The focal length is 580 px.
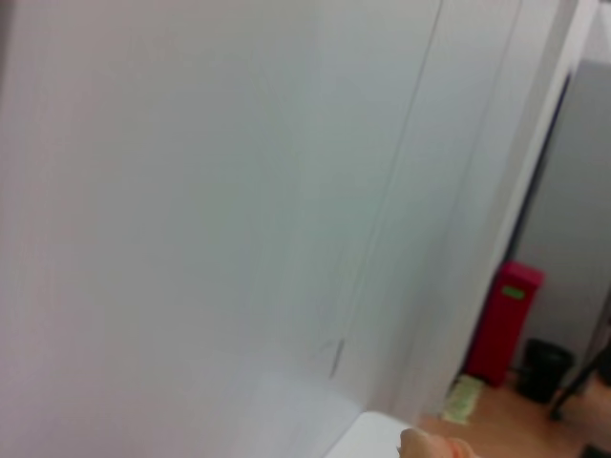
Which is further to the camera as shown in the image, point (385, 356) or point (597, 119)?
point (597, 119)

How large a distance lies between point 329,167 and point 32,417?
0.819ft

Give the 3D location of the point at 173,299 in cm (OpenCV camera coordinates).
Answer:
(-5.9, 3.2, 27.4)

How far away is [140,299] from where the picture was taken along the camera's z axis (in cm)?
25.2

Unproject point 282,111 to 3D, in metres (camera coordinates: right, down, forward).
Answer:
(-0.009, -0.066, 0.320)

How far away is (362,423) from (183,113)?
1.898 feet

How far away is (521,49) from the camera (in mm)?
950

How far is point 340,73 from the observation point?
37.4 centimetres

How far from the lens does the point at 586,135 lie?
1.759 metres

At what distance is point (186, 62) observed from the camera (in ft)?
0.780

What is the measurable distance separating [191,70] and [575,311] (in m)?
1.899

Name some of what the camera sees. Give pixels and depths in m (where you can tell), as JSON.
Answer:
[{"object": "bread", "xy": [431, 445]}, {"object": "red bin", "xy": [504, 319], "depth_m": 1.794}]

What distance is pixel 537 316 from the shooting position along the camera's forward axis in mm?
1900

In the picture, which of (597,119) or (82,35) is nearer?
(82,35)

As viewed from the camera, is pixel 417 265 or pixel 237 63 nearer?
pixel 237 63

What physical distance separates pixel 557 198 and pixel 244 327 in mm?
1697

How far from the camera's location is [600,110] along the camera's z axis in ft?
5.693

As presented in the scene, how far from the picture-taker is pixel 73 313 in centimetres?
21.7
